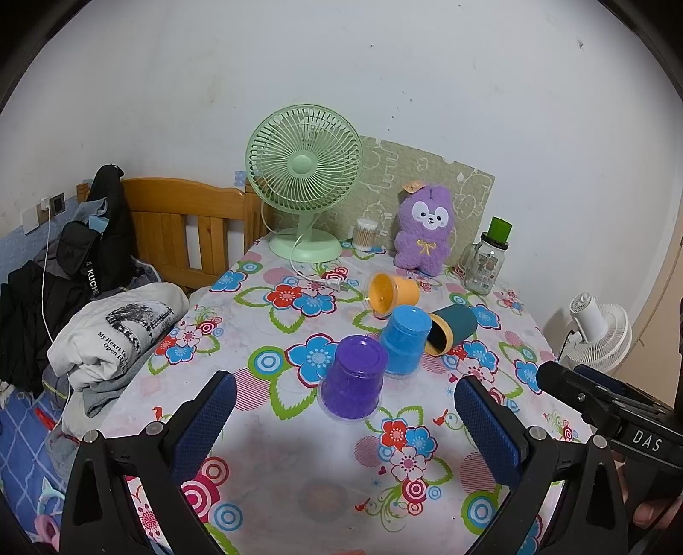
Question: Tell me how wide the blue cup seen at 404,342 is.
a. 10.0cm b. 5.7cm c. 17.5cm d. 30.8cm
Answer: b.

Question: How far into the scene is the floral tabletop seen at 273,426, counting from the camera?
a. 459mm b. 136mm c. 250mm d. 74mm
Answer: c.

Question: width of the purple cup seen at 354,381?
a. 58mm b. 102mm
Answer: a.

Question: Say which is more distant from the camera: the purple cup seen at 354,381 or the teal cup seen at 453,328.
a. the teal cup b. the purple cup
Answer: a.

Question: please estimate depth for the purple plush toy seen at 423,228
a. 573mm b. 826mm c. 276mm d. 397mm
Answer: a.

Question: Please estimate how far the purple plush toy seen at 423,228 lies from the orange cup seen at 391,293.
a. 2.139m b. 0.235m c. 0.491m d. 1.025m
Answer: b.

